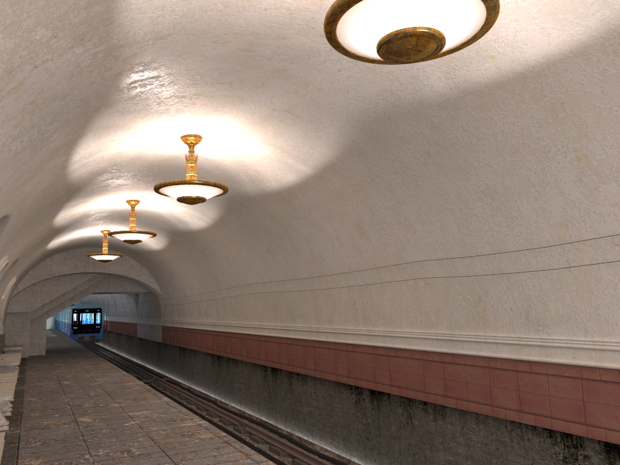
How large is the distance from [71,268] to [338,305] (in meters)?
14.0

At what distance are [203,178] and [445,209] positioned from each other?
4.80 meters

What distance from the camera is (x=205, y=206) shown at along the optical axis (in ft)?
36.8

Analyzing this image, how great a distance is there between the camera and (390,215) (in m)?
7.26

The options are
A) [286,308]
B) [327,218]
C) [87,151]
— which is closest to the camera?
[87,151]

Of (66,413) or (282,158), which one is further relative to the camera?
(66,413)

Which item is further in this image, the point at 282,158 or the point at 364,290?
the point at 364,290

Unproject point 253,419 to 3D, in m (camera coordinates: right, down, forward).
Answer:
(-1.30, 4.31, 12.36)

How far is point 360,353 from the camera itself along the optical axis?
28.6ft

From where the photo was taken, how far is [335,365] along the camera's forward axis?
31.0 ft

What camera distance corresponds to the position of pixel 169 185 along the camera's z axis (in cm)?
698

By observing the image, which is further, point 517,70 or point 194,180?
point 194,180

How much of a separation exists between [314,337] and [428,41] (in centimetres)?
775

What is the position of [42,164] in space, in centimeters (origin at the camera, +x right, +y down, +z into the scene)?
(-289, -74, 580)

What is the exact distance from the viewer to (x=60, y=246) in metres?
17.4

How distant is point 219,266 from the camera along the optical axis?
14009mm

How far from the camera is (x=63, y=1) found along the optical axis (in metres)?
2.82

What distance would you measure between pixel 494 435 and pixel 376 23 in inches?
204

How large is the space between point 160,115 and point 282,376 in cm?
702

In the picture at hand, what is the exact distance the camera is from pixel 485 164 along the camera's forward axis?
5.54m

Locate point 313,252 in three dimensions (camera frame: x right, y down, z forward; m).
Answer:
(0.06, 0.35, 9.54)

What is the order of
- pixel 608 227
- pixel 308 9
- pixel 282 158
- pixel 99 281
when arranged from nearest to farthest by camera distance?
1. pixel 308 9
2. pixel 608 227
3. pixel 282 158
4. pixel 99 281

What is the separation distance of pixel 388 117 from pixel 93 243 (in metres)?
15.7
